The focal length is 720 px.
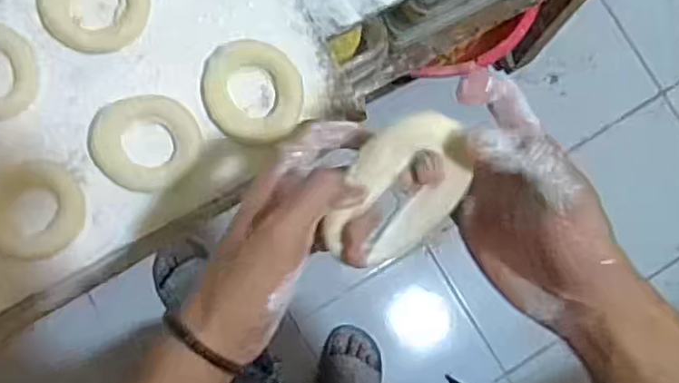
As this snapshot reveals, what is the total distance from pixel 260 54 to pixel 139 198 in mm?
146

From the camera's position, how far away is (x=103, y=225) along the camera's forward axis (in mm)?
559

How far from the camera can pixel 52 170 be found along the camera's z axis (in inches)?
22.40

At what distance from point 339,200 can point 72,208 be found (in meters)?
0.27

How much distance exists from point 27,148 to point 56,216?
0.06 meters

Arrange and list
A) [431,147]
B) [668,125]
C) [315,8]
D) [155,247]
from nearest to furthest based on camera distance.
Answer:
[431,147] → [155,247] → [315,8] → [668,125]

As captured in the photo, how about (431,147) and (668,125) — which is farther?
(668,125)

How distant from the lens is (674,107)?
6.168 feet

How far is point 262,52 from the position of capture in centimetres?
57.5

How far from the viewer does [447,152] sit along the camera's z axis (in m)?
0.37

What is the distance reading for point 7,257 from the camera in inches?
21.91

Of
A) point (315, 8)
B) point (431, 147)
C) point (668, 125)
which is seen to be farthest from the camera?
point (668, 125)

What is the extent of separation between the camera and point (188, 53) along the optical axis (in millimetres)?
587

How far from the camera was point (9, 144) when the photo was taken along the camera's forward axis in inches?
22.58

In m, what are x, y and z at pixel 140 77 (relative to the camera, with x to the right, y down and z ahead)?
(-0.158, -0.091, 0.580)

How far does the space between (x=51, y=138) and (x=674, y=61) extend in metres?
1.72

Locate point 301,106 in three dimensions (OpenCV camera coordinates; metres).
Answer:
(-0.030, -0.068, 0.579)

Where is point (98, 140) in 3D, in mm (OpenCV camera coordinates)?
(-187, -40, 567)

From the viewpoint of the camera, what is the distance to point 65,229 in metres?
0.56

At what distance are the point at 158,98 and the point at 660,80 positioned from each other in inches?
64.81

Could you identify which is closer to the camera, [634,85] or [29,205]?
[29,205]
